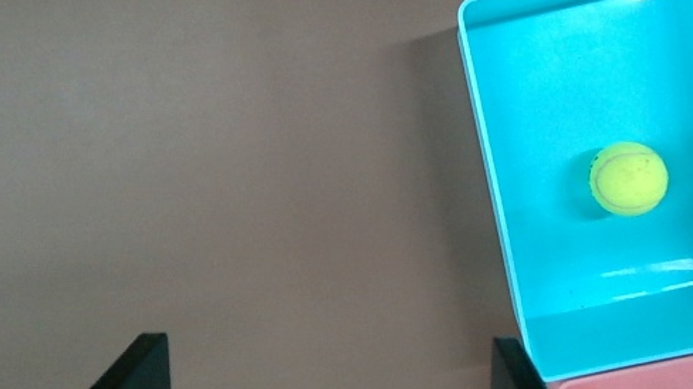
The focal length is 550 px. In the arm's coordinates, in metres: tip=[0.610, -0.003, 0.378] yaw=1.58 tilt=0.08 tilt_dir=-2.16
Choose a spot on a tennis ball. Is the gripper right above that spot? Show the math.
Tennis ball: at (628, 175)
Where the gripper would land: (381, 183)
Error right in the image ~ 0.214 m
Error up in the image ~ 0.012 m
Image right, in the arm's axes = (cos(yaw), sin(yaw)) = (cos(1.58), sin(1.58)) = (-0.009, 1.000)
Image up, in the arm's axes = (-sin(yaw), cos(yaw)) = (-1.000, -0.009)
Move = error right * image right + error up * image up = 0.214 * (-0.009, 1.000) + 0.012 * (-1.000, -0.009) = (-0.014, 0.214) m
Goal = tip + move = (0.610, -0.003) + (-0.014, 0.214) = (0.596, 0.211) m
Distance to move = sqrt((-0.014)**2 + 0.214**2) = 0.214 m
Lined up (within 0.02 m)? 0.214 >= 0.02, so no
